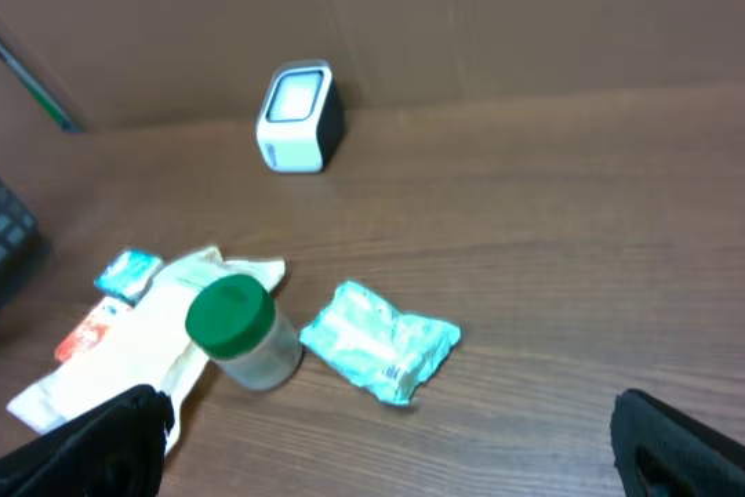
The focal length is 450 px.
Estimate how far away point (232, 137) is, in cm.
71.2
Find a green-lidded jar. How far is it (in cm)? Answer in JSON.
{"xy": [239, 326], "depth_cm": 32.9}
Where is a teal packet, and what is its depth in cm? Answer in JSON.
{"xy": [385, 345], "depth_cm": 35.9}
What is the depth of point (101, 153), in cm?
79.4
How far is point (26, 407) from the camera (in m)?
0.383
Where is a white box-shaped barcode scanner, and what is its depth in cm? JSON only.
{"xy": [300, 123], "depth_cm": 55.2}
